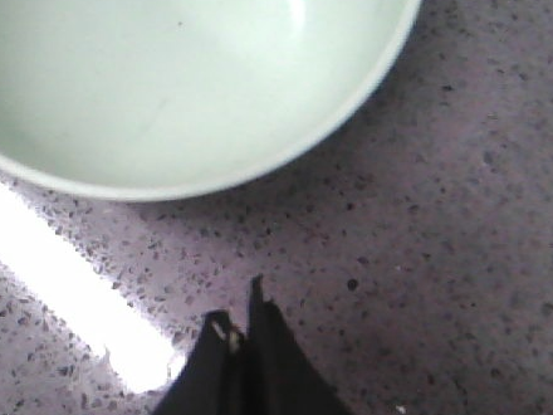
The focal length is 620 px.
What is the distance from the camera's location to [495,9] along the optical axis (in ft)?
0.671

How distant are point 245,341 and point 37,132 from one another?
9.7 centimetres

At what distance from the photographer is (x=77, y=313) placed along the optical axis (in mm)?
182

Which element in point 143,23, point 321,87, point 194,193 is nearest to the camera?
point 194,193

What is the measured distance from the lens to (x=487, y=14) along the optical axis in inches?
8.03

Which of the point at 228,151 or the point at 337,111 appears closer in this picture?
the point at 337,111

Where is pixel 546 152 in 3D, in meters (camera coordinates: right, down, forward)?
(0.082, -0.017, 0.197)

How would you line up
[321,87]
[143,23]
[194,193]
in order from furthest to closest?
[143,23] > [321,87] > [194,193]

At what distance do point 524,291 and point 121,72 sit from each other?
0.137 metres

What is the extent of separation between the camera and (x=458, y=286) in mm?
189

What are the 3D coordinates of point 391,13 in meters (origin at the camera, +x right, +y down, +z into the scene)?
(0.026, -0.044, 0.141)

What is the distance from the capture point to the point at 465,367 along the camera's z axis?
0.185 metres

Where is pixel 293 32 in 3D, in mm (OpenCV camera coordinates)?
(5, -54, 190)

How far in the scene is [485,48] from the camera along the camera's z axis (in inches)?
7.95

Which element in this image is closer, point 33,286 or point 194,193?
point 194,193

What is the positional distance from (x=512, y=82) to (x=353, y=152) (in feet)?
0.180

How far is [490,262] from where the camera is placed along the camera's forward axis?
0.190 meters

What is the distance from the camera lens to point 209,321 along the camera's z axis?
0.353ft

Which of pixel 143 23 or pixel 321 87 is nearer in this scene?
pixel 321 87

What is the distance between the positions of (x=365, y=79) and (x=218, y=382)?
0.076m

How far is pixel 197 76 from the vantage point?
0.618 ft

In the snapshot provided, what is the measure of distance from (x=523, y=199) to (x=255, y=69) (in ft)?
0.295

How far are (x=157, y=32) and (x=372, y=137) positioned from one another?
75 millimetres
